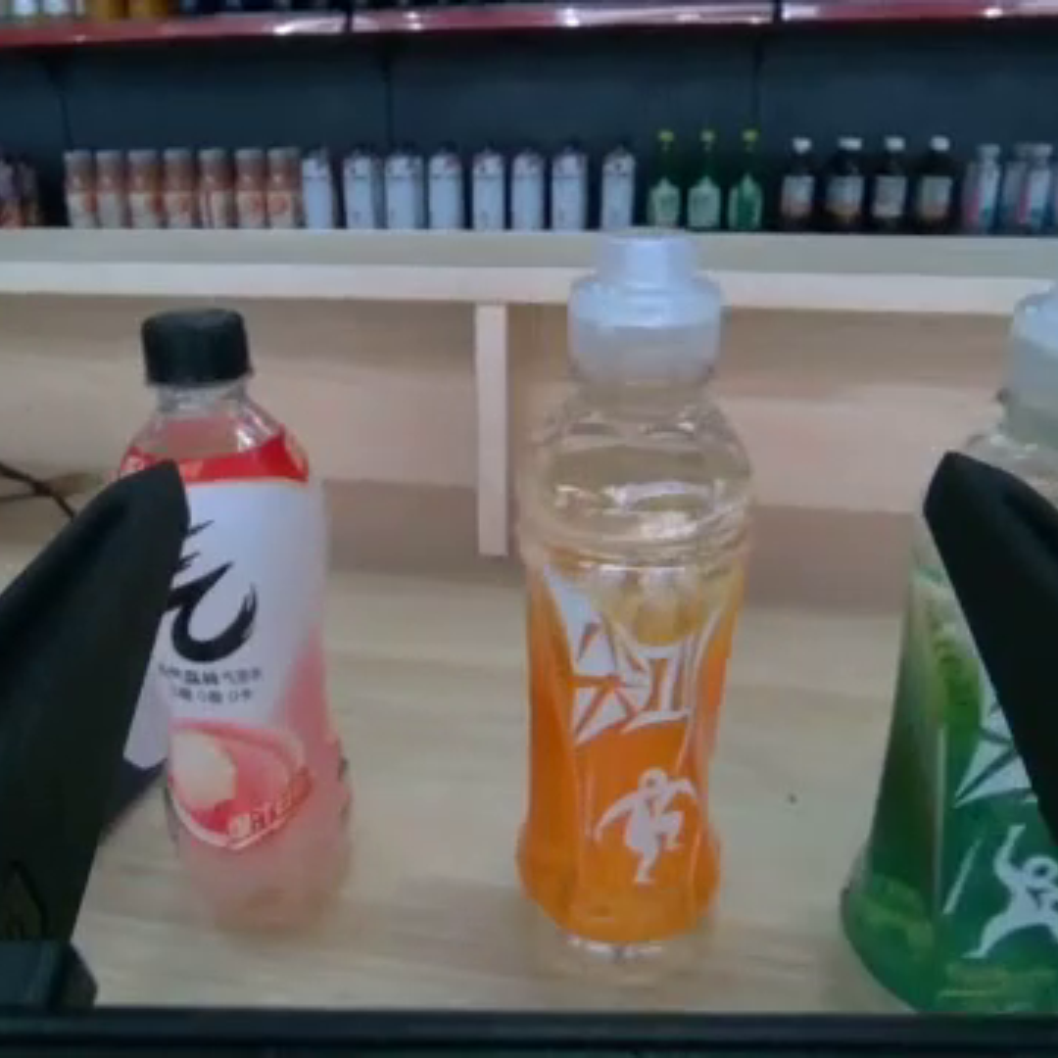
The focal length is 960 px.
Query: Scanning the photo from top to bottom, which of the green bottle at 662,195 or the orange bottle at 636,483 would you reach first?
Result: the green bottle
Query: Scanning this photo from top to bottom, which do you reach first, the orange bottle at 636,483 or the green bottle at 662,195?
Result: the green bottle
